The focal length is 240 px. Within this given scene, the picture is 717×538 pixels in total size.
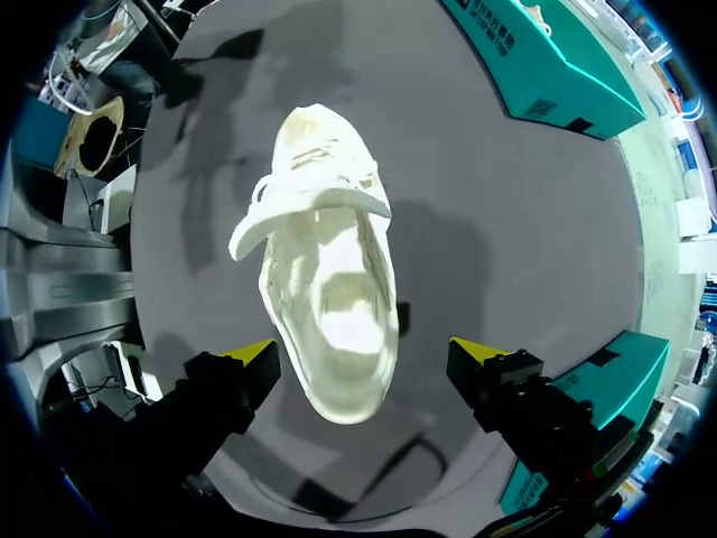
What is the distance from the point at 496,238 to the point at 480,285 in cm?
5.9

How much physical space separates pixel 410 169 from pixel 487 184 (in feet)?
0.319

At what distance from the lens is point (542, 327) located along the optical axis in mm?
243

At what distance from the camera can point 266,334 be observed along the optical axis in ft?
0.814

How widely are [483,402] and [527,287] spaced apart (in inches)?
9.38

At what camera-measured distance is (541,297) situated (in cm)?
24.4

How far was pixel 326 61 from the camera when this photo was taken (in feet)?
0.834

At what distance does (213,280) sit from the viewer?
25.0cm

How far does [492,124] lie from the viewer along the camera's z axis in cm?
24.9

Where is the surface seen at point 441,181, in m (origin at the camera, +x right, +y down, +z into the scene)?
(0.089, -0.087, 0.249)

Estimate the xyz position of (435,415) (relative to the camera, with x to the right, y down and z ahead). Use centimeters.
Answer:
(9.1, 20.0, 24.3)

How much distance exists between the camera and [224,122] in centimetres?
25.4

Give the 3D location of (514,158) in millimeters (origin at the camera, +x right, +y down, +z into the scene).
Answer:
(200, -131, 248)

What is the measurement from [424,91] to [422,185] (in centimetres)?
14.1

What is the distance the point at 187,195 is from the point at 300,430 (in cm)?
35.2

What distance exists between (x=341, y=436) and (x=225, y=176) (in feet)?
1.200

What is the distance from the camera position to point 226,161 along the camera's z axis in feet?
0.829

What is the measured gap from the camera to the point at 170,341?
0.817 feet
